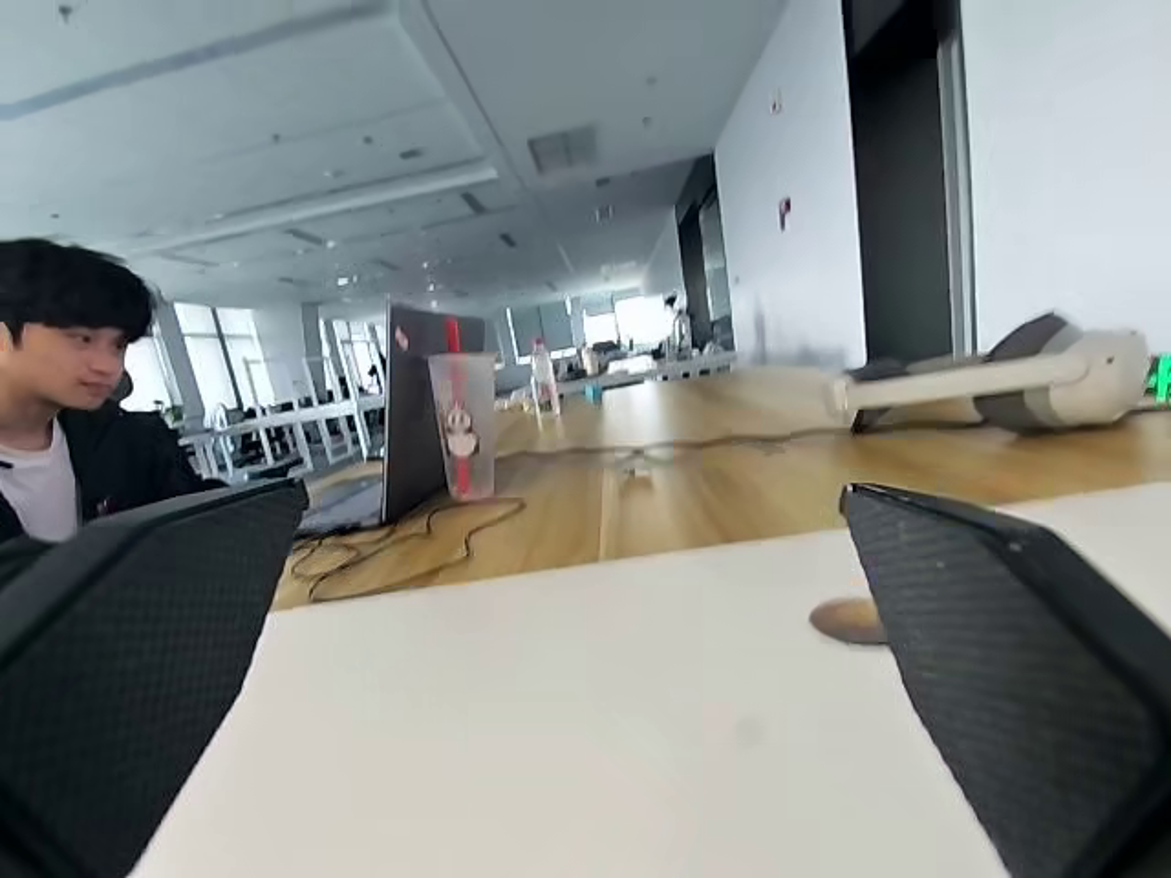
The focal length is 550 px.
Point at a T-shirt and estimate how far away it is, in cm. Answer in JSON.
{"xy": [26, 483], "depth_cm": 79.2}
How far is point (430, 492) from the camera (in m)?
0.660
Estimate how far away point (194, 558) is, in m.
0.066
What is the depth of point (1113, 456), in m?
0.437
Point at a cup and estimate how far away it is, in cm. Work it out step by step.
Pixel: (461, 379)
Endpoints: (461, 353), (461, 500)
Span in pixels = 500 − 353 = 147 px
Physical span ≈ 16.5 cm
Distance from the camera = focal length × physical span / span in pixels = 550 × 16.5 / 147 = 61.7 cm
